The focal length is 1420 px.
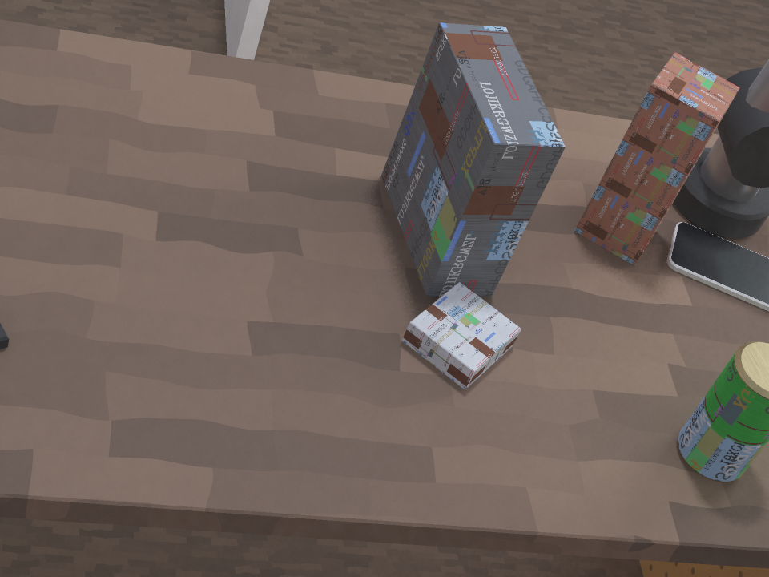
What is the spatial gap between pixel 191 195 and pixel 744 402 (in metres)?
0.529

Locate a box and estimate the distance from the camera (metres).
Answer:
(469, 159), 1.222 metres

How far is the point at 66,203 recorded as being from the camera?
1.263 metres

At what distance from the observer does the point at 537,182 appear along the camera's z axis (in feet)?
4.033

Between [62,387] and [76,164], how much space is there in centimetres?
26.1

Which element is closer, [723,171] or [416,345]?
[416,345]

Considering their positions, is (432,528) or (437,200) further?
(437,200)

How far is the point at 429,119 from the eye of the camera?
4.261 ft

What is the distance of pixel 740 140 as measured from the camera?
141.0cm

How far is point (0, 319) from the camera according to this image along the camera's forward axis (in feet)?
3.785

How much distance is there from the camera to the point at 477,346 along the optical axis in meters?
1.248

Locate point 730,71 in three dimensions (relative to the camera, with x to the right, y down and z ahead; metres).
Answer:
(0.774, -0.484, 3.171)

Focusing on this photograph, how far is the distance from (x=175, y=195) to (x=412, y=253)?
0.227m

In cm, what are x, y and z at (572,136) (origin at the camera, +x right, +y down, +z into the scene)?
(20.4, -16.5, 154.5)

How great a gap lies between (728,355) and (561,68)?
1.702 metres

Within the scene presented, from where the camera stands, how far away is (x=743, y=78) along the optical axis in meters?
1.453

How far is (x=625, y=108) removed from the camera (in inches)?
116.37

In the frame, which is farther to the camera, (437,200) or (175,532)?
(175,532)
